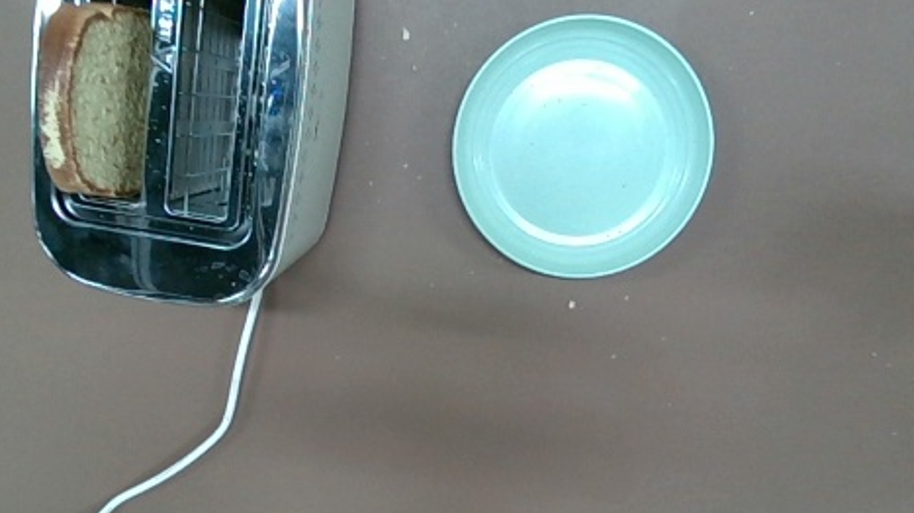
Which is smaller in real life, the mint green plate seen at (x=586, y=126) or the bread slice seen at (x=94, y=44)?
The bread slice
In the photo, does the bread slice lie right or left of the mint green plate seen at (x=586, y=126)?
Left
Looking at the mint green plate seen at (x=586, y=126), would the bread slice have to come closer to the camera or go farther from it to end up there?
Farther
